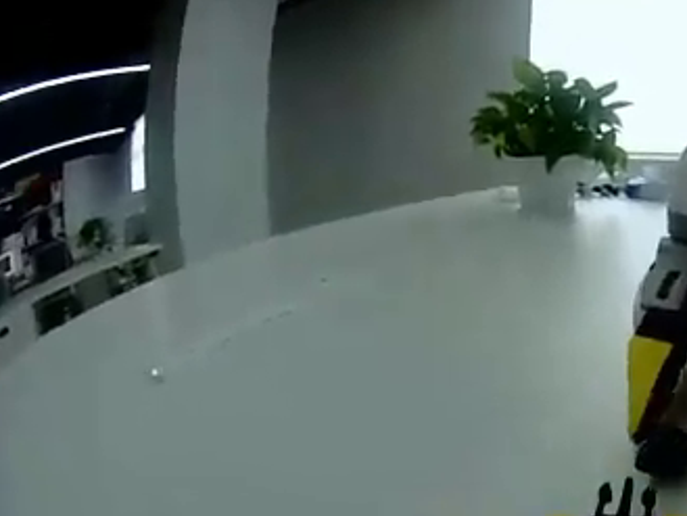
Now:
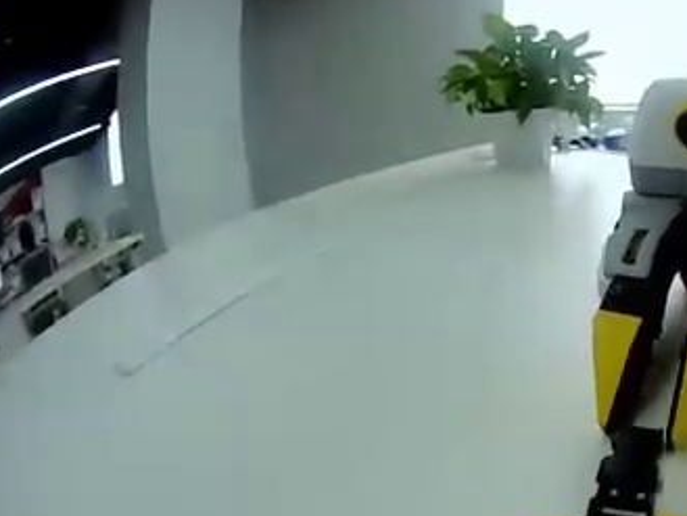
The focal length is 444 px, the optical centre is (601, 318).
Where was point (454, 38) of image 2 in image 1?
[483, 79]
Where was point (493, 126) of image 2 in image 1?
[518, 169]
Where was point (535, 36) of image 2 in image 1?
[564, 83]
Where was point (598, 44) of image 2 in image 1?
[625, 95]
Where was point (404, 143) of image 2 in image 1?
[426, 180]
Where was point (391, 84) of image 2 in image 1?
[416, 121]
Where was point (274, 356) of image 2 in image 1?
[308, 371]
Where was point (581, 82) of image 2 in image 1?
[608, 131]
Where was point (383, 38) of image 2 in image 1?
[410, 74]
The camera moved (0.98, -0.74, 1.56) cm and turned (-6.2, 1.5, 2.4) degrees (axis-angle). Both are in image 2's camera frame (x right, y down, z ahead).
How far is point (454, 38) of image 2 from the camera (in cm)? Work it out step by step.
Match in image 1: (483, 79)
Lens distortion: too large to triangulate
Estimated depth ≈ 212.9 cm
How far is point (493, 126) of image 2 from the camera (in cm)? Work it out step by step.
Match in image 1: (518, 169)
Lens distortion: too large to triangulate
Estimated depth ≈ 90.3 cm
